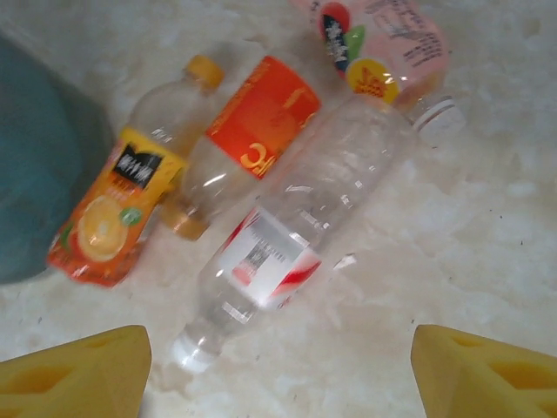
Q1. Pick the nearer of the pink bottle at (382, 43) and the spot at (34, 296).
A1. the pink bottle at (382, 43)

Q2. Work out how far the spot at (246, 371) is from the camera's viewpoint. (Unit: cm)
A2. 27.0 centimetres

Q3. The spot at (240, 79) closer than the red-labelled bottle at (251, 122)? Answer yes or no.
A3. no

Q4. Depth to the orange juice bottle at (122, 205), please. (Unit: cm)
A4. 26.0 centimetres

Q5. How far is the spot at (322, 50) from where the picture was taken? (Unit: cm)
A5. 30.4 centimetres

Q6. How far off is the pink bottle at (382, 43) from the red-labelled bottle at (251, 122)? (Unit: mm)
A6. 101 millimetres

